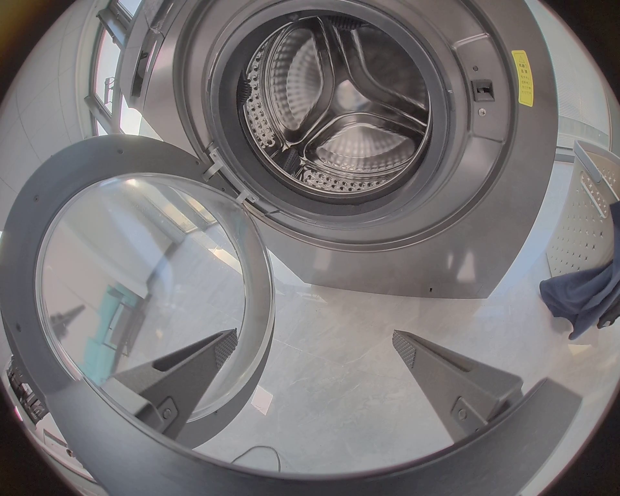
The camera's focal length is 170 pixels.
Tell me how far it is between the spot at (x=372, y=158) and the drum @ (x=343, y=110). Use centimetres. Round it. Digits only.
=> 15
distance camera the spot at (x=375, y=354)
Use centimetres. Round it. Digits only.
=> 38
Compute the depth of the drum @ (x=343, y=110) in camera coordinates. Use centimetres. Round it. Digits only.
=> 35
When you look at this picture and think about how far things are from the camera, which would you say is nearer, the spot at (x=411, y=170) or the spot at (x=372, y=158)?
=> spot at (x=411, y=170)
